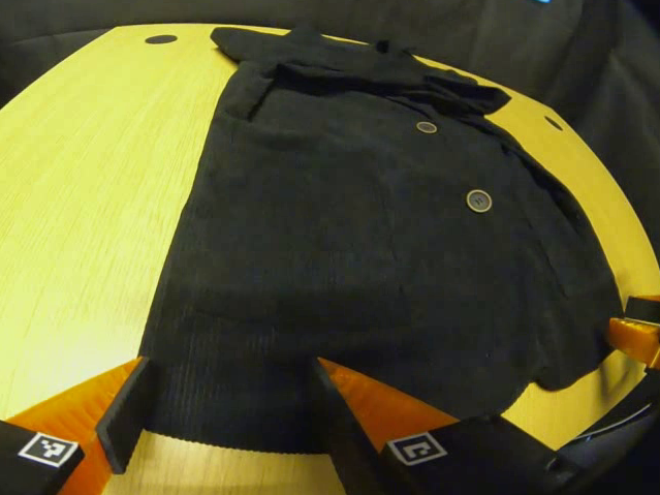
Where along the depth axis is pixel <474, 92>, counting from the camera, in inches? 14.5 inches
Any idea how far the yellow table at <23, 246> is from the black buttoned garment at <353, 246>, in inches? 8.2 inches
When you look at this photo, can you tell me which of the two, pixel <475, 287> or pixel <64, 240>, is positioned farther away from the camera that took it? Pixel <475, 287>
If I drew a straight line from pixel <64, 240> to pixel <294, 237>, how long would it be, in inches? 5.6 inches
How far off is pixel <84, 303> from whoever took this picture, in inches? 5.2 inches
